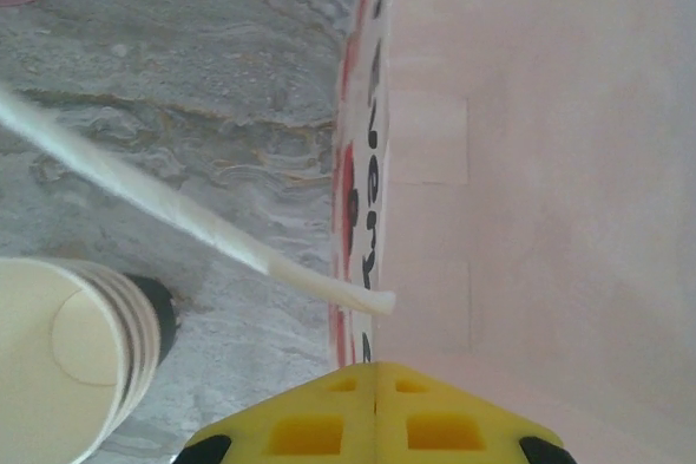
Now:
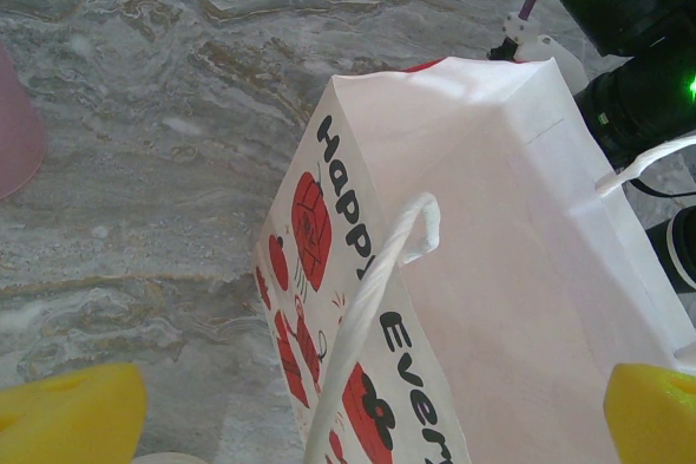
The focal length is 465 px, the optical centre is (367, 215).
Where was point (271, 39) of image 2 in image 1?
out of view
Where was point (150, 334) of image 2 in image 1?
[153, 163]
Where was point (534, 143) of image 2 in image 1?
moved
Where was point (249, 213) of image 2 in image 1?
[277, 55]
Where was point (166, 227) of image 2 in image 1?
[186, 56]
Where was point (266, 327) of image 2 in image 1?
[272, 181]
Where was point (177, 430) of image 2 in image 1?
[165, 260]
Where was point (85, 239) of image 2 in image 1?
[104, 55]
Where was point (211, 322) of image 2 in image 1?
[216, 164]
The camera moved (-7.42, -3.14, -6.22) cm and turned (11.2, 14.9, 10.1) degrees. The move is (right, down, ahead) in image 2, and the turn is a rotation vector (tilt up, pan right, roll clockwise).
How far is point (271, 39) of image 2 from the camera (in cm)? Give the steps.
In image 1: out of view, so can't triangulate
Estimated depth ≈ 47.6 cm
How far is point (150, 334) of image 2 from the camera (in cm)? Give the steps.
In image 1: (153, 163)
Lens distortion: small
Corrected for the turn = (153, 163) rotated by (-11.2, -14.9, -10.1) degrees = (-18, 311)
Parallax in x = -18 − 150 = -168 px
Pixels from centre = -18 − 367 = -385 px
Depth = (focal length × move right − pixels from centre × move ahead) ÷ parallax = (465 × (-7.42) − (-385) × (-6.22)) ÷ (-168) = (-3450.3 − 2394.7) ÷ (-168) = -5845 ÷ (-168) = 34.8 cm
